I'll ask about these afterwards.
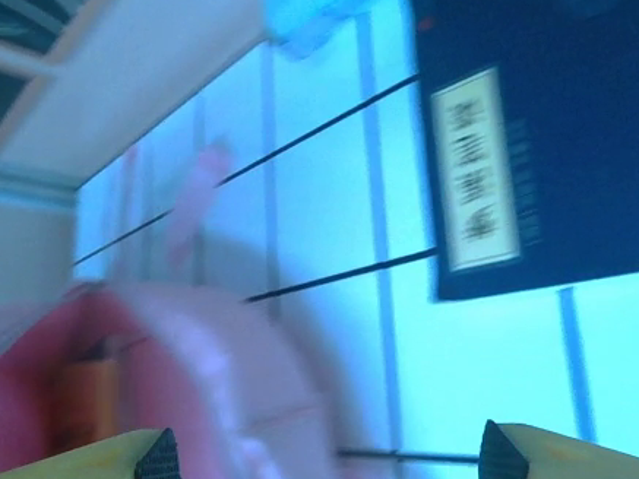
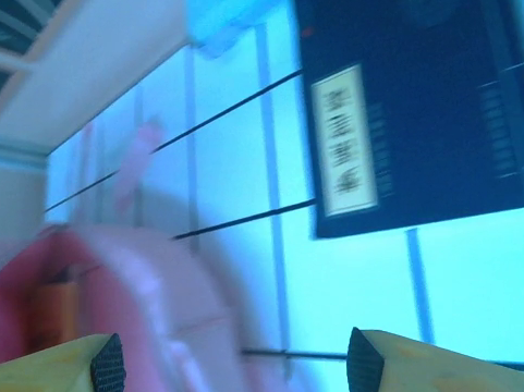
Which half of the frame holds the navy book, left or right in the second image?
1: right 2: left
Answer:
1: right
